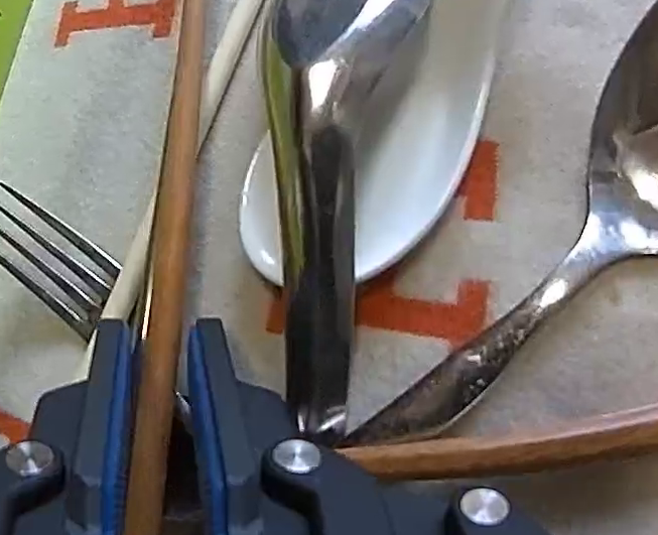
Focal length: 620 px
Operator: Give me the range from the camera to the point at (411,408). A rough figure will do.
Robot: Maybe 4 inches.
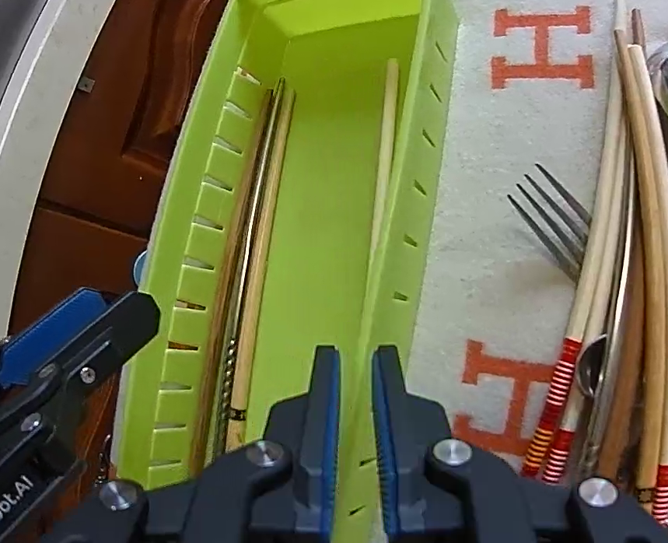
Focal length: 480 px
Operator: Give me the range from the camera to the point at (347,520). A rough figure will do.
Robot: Maybe 6 inches.
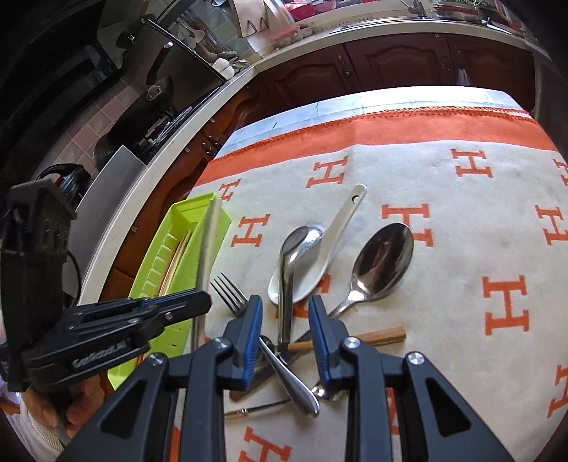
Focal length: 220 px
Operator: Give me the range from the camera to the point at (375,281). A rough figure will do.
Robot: Maybe 6 inches.
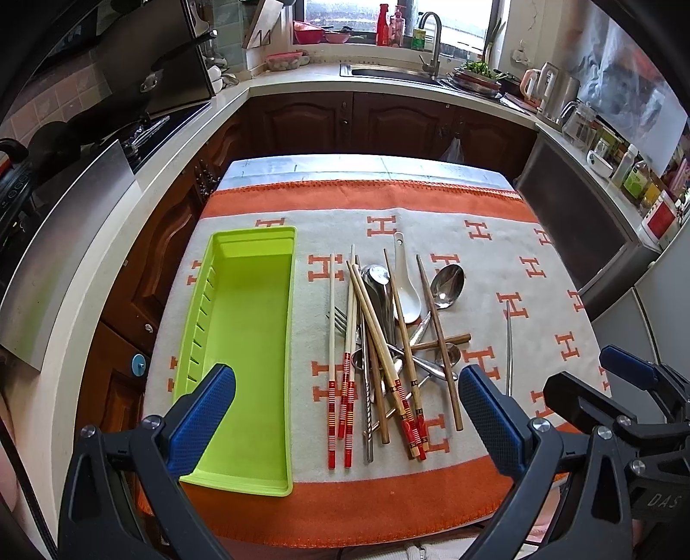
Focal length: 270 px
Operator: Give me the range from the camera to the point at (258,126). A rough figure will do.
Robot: Maybe 30 inches.
